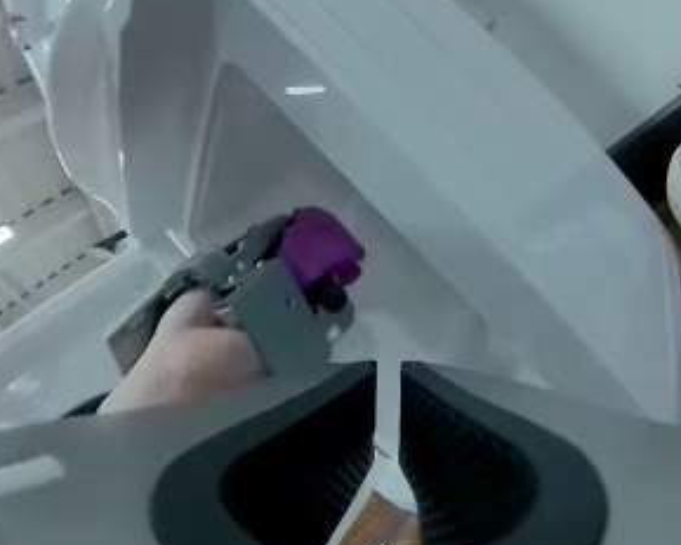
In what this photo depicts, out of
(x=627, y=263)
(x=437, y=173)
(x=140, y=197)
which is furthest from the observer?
(x=140, y=197)

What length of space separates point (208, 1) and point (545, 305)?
0.223 meters

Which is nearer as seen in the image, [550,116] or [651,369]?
[651,369]

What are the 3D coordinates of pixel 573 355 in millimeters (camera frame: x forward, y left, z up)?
(149, -107, -43)

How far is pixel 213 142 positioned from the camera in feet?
0.774

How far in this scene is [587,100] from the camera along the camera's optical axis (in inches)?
13.41

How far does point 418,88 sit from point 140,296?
33.5 cm

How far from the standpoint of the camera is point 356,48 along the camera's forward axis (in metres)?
0.155

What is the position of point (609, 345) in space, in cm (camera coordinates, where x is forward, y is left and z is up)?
(15.0, -13.0, -4.2)

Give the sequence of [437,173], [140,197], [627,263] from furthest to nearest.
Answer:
[140,197] → [627,263] → [437,173]

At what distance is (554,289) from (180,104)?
24.1cm

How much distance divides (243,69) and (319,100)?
53 millimetres

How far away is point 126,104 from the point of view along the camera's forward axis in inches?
7.26

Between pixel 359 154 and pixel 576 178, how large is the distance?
17.0cm

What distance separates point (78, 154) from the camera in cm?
23.3

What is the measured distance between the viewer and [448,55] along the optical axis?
200 millimetres

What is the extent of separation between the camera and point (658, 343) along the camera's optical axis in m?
0.174

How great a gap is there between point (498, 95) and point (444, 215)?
0.430ft

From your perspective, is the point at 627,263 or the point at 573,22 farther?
the point at 573,22

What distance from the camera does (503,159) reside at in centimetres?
17.5

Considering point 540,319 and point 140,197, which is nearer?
point 540,319

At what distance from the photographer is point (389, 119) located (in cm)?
14.3

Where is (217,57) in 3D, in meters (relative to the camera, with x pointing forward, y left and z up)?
(0.171, 0.071, 0.114)
